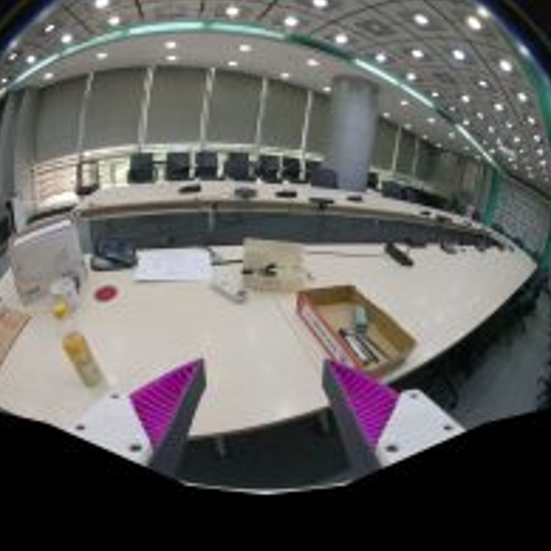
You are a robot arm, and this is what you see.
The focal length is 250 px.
Q: What's the distance from my viewpoint to the open cardboard box at <357, 326> (cm)?
A: 73.4 centimetres.
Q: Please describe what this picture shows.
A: A gripper with two purple-ridged fingers faces a pale table holding a bottle, a cup, papers, boxes and other small items in a large conference room with rows of dark chairs.
Q: How far away from the viewer does pixel <283, 156> sit (cm)?
A: 579.9 centimetres.
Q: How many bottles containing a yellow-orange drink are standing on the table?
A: One bottle.
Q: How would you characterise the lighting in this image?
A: The room is well lit by numerous ceiling lights.
